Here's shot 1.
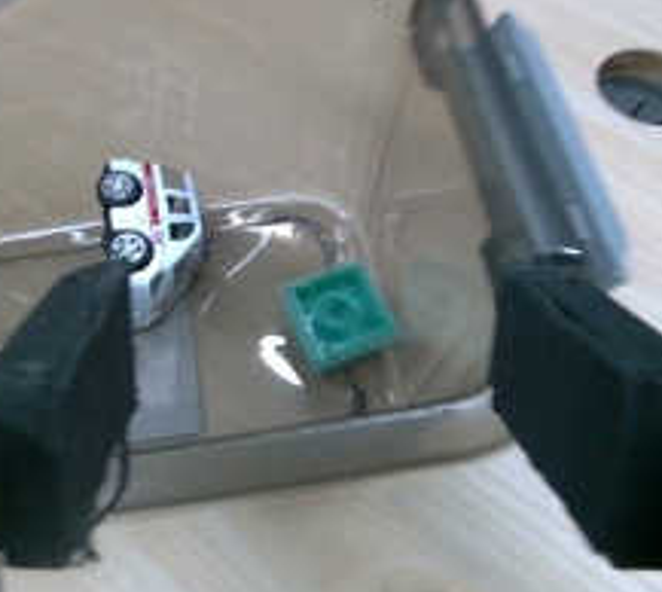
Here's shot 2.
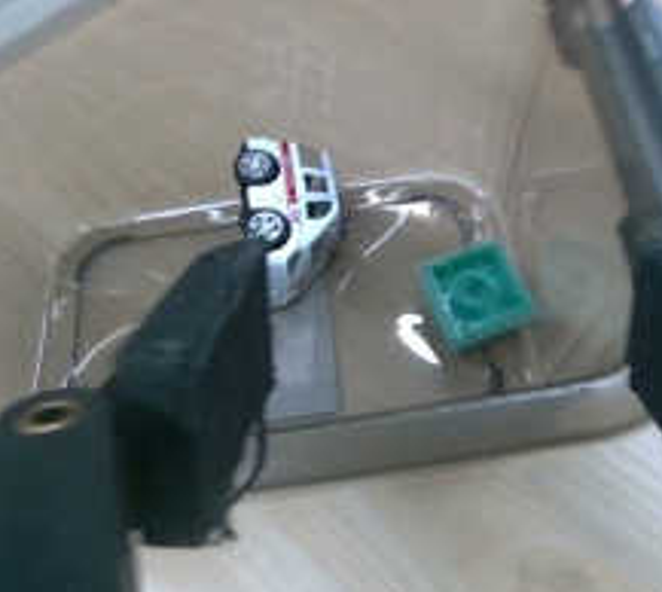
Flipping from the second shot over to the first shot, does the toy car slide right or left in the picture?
Left.

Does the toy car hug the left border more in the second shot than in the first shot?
No.

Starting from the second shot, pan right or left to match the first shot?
Right.

